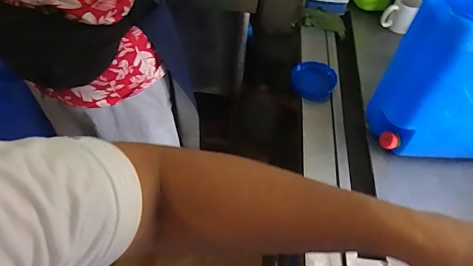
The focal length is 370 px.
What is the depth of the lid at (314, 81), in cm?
105.3
